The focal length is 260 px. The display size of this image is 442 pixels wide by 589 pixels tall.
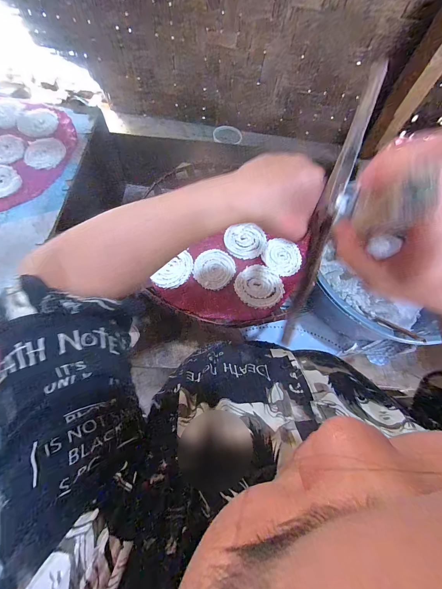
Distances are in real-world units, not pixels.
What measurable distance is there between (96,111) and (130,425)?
27.32 inches

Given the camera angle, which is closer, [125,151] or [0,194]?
[0,194]

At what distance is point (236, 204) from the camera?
0.224 meters

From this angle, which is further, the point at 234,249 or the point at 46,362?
the point at 234,249

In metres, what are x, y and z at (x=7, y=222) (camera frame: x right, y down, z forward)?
(-0.394, -0.134, 0.477)

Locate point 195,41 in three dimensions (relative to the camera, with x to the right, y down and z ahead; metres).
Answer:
(-0.060, -0.611, 0.610)

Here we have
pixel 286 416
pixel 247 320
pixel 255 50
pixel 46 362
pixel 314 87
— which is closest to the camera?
pixel 46 362

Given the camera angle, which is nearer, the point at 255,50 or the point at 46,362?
the point at 46,362

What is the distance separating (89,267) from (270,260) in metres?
0.365

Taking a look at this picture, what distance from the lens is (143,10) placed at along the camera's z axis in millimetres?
566

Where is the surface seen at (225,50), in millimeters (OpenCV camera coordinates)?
(12, -604, 625)

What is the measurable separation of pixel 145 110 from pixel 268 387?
34.99 inches

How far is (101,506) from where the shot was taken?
0.153m

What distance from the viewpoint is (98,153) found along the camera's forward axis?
59.2 cm

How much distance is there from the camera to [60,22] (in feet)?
2.032

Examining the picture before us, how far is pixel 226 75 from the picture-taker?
683mm

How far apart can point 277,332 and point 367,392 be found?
1.281 feet

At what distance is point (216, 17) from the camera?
56.1 centimetres

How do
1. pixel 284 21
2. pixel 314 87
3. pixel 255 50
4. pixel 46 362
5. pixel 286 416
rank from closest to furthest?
1. pixel 46 362
2. pixel 286 416
3. pixel 284 21
4. pixel 255 50
5. pixel 314 87

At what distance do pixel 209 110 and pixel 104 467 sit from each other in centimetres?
90.8

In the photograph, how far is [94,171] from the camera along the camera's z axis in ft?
1.929

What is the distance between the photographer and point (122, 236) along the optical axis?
0.714 feet

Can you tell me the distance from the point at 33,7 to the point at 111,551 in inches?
40.03
